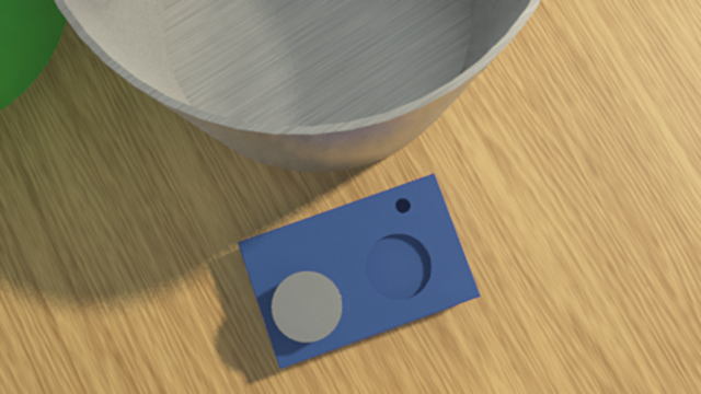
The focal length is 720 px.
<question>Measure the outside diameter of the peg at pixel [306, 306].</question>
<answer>3 cm</answer>
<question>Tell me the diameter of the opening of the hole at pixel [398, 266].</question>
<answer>3 cm</answer>
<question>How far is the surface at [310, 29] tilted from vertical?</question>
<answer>90°</answer>
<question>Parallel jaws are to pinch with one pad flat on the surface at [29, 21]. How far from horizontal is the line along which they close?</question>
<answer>12°</answer>
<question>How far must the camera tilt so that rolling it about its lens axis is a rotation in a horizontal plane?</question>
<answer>8°</answer>
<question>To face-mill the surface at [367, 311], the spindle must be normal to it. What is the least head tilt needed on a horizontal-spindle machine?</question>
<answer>90°</answer>
